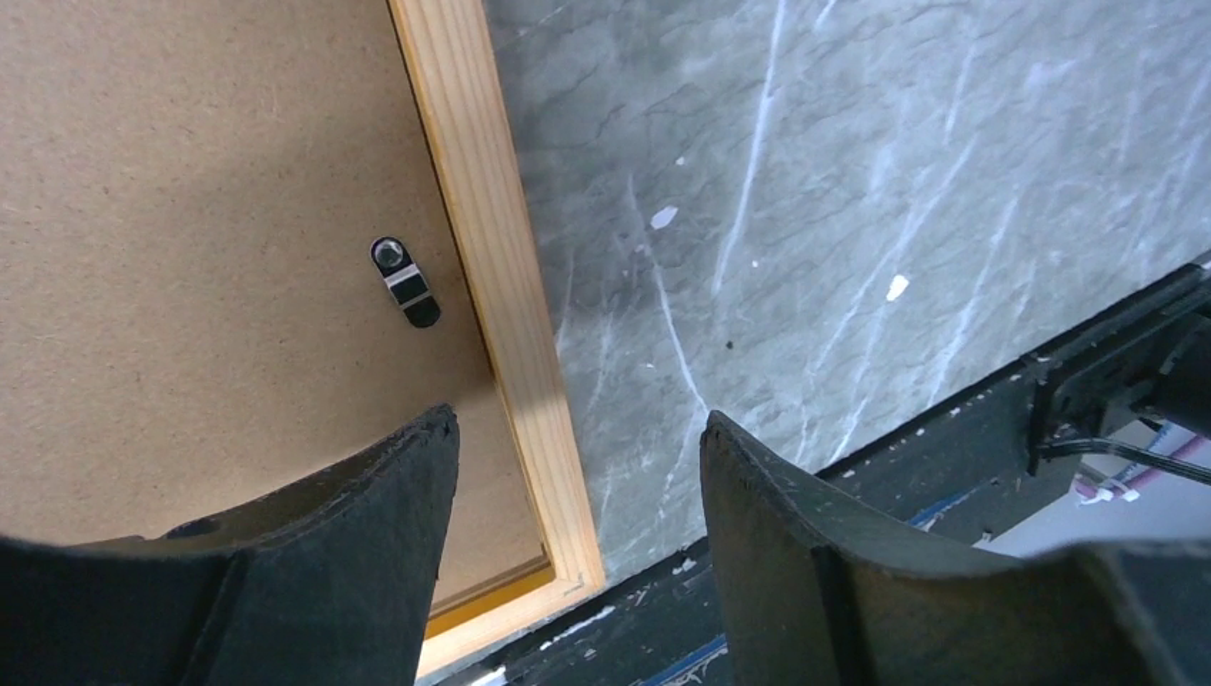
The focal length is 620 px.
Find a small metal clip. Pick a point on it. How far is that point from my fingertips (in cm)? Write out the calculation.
Where the fingertips would meet: pixel (578, 419), depth ≈ 14.9 cm
Small metal clip: pixel (406, 282), depth ≈ 13.6 cm
Ahead = object depth - fingertip depth = 13.6 - 14.9 = -1.3 cm
Right of the fingertips ≈ -3.8 cm
Down from the fingertips ≈ -3.2 cm
Total distance = sqrt(ahead^2 + right^2 + down^2) = sqrt((-1.3)^2 + (-3.8)^2 + (-3.2)^2) = 5.1 cm
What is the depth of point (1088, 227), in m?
0.260
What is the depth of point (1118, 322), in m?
0.307
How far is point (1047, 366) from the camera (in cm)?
29.5
